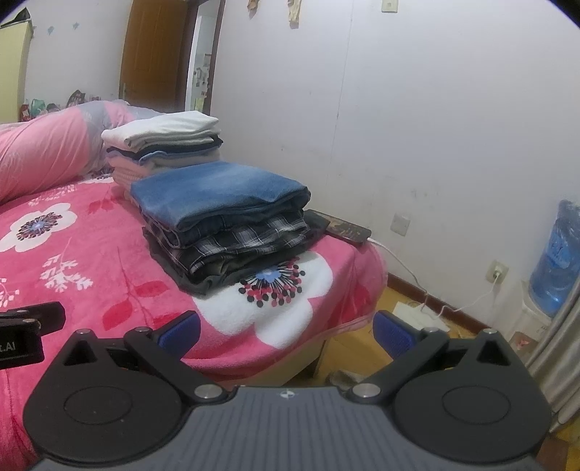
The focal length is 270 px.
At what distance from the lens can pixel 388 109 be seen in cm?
106.7

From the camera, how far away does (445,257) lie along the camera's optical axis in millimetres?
1091

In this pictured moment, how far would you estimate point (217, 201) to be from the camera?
37.6cm

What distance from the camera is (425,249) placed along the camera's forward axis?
3.785 feet

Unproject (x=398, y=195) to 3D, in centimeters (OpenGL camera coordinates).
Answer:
(52.3, 24.6, -117.3)

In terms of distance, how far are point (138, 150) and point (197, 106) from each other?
3.126 metres

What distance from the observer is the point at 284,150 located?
156.5 centimetres

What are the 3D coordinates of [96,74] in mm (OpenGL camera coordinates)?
(-1769, 1617, -1644)

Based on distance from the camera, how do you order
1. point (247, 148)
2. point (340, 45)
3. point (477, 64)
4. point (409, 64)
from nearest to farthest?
point (477, 64), point (409, 64), point (340, 45), point (247, 148)

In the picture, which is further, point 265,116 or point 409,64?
point 265,116

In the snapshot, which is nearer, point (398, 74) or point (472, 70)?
point (472, 70)

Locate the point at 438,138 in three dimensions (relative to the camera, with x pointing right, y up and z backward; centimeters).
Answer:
(65.5, 47.3, -96.1)

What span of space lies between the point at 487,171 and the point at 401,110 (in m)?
0.469

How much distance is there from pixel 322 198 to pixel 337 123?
1.378 feet

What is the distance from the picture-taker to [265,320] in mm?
378

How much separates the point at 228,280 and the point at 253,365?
0.125 m

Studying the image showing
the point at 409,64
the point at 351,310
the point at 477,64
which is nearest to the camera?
the point at 351,310

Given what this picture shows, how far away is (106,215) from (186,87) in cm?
257.6

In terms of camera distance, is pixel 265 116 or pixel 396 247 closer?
pixel 396 247

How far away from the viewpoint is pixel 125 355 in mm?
73

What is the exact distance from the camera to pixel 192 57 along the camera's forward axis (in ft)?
7.412

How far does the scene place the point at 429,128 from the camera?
97.3 cm

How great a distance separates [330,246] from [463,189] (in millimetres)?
835
